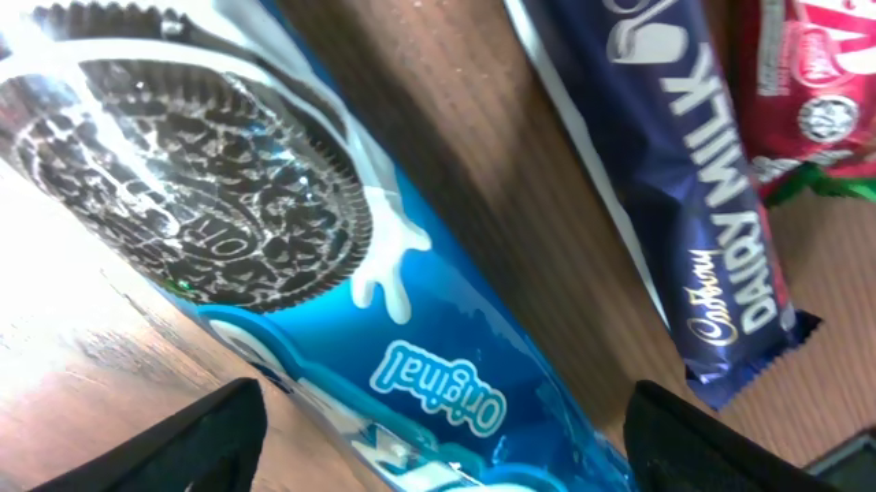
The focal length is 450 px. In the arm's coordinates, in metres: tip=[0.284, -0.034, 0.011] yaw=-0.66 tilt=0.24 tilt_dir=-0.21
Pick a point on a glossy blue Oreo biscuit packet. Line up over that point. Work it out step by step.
Glossy blue Oreo biscuit packet: pixel (409, 340)
Where the gripper would land: (437, 403)
Offset right in the image ≈ -0.008 m
Offset up in the image ≈ 0.025 m
Image right, in the arm's axes = (cos(yaw), sin(yaw)) = (cos(-0.66), sin(-0.66)) = (0.790, -0.613)
Image up, in the arm's axes = (-sin(yaw), cos(yaw)) = (0.613, 0.790)
Move = offset right * image right + offset up * image up = -0.008 * (0.790, -0.613) + 0.025 * (0.613, 0.790) = (0.009, 0.025) m
Target = tip + move = (0.284, -0.034) + (0.009, 0.025) = (0.293, -0.009) m
Length of the move = sqrt(0.009^2 + 0.025^2) = 0.027 m
Already lined up (within 0.02 m)? 0.027 >= 0.02, so no
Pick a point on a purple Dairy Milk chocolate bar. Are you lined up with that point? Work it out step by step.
Purple Dairy Milk chocolate bar: pixel (698, 205)
Where the gripper would land: (437, 403)
Offset right in the image ≈ 0.055 m
Offset up in the image ≈ 0.042 m
Image right, in the arm's axes = (cos(yaw), sin(yaw)) = (cos(-0.66), sin(-0.66)) = (0.790, -0.613)
Image up, in the arm's axes = (-sin(yaw), cos(yaw)) = (0.613, 0.790)
Move = offset right * image right + offset up * image up = 0.055 * (0.790, -0.613) + 0.042 * (0.613, 0.790) = (0.069, -0.001) m
Target = tip + move = (0.284, -0.034) + (0.069, -0.001) = (0.353, -0.035) m
Length of the move = sqrt(0.069^2 + (-0.001)^2) = 0.069 m
Lined up (within 0.02 m)? 0.069 >= 0.02, so no
